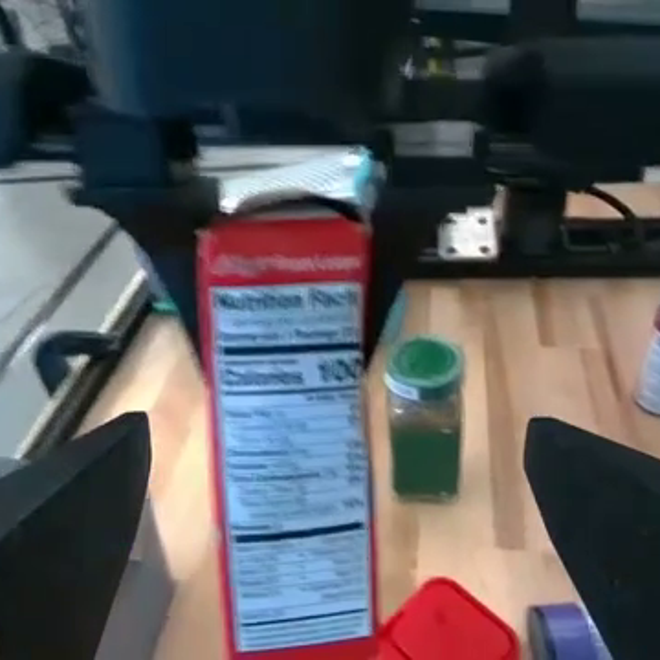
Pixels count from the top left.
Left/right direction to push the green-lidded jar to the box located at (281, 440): left.
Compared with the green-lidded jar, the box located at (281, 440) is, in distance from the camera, closer.
